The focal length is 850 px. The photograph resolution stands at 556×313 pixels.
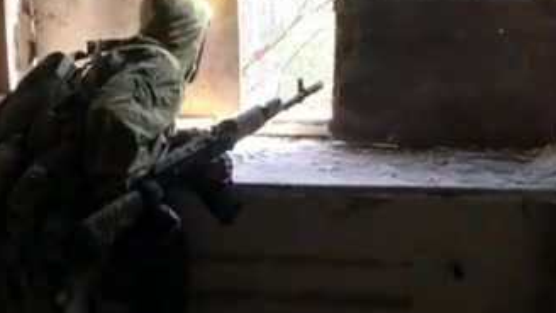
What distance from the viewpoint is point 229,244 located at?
220 cm

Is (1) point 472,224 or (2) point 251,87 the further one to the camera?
(2) point 251,87

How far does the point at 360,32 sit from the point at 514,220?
0.65 metres

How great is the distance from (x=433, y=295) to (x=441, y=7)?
2.52 feet

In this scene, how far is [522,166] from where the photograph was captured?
2.26 metres

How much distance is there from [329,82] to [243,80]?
0.33 metres

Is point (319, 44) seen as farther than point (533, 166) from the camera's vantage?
Yes

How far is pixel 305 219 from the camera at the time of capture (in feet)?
7.11

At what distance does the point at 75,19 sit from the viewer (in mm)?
2458

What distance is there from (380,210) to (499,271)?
33 centimetres

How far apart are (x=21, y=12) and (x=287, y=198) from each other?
3.06 feet

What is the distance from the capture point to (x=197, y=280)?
2.23 meters

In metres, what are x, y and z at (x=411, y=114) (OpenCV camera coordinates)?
(0.37, -0.12, 2.40)

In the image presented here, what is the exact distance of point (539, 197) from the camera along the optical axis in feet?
6.85

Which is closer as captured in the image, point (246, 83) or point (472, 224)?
point (472, 224)

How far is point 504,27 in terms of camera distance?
2.32 meters

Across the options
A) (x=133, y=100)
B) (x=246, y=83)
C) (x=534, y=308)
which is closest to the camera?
(x=133, y=100)

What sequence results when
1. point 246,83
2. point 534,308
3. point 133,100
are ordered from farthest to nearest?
point 246,83
point 534,308
point 133,100

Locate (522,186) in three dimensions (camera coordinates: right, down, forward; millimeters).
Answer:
(590, 73, 2108)

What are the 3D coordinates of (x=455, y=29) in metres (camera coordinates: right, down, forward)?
(0.48, -0.34, 2.33)

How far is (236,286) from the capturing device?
2233 millimetres

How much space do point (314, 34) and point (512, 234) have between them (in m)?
1.22

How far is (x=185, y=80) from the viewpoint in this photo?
218cm
